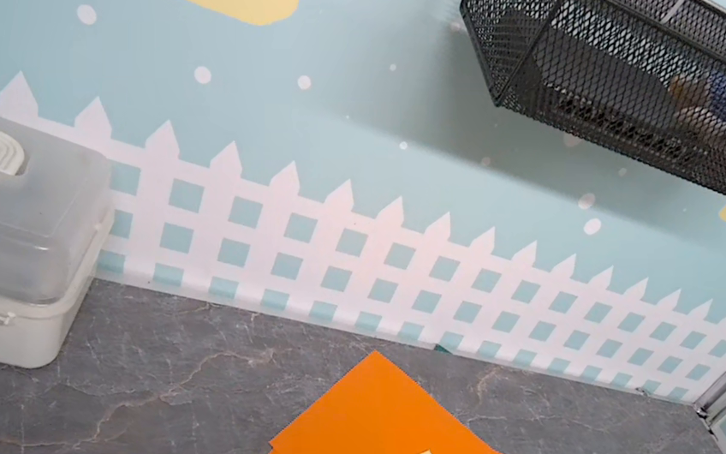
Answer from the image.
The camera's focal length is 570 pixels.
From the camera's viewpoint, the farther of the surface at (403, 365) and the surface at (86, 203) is the surface at (403, 365).
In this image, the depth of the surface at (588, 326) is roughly seventy-eight centimetres.
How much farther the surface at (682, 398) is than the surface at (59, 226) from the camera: forty-five centimetres.
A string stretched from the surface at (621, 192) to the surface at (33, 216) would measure sixty centimetres.
